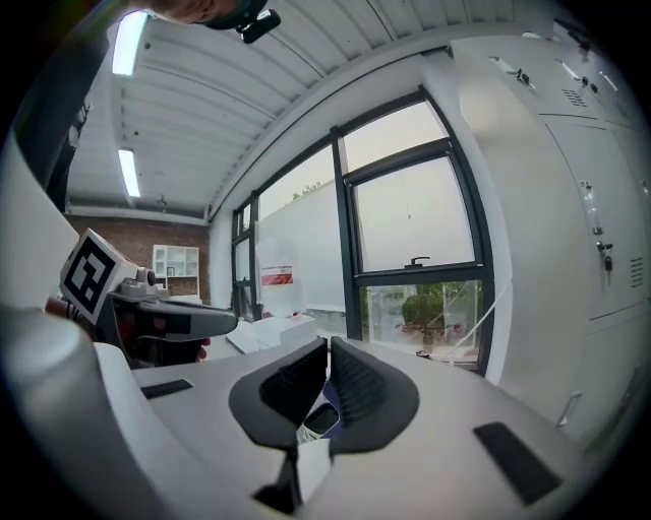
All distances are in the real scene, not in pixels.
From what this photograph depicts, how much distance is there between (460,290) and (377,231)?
0.731m

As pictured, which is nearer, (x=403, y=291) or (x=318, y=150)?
(x=403, y=291)

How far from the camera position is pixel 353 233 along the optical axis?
124.9 cm

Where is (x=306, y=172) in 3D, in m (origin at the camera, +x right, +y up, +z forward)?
(-0.260, 1.067, 1.734)

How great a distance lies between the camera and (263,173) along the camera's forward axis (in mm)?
2074

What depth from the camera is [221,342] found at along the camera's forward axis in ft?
7.548

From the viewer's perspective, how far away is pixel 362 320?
4.089ft

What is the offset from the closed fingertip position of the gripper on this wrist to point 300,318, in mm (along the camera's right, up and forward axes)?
(-164, -319, 817)

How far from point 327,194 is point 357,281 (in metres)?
0.911

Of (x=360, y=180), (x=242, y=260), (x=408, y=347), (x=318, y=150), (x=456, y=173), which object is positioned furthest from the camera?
(x=242, y=260)

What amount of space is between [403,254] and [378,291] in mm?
353

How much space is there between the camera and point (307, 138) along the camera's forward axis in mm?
1539

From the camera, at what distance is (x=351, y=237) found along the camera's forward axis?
4.105 feet

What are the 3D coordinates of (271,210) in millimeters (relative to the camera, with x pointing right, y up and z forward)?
(-857, 732, 2196)

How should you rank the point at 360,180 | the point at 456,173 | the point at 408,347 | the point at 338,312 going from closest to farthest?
the point at 456,173, the point at 408,347, the point at 360,180, the point at 338,312

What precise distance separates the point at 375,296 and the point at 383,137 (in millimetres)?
1394

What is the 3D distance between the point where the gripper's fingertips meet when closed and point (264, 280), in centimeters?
86.6

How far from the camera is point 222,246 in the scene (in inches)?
112.69

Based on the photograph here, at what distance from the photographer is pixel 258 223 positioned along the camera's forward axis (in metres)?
2.355

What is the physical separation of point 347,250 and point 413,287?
1.896 feet

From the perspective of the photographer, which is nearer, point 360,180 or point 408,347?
point 408,347

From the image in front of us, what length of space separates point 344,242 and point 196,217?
402.9 centimetres

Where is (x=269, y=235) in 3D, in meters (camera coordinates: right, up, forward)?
(-0.845, 0.346, 2.123)

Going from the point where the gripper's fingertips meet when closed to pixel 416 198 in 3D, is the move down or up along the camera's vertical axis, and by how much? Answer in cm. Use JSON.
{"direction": "up", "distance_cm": 48.6}

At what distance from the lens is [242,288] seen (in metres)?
2.687

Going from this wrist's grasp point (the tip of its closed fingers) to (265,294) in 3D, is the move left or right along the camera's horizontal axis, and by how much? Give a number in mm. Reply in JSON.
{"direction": "left", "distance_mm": 368}

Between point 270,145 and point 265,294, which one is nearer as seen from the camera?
point 265,294
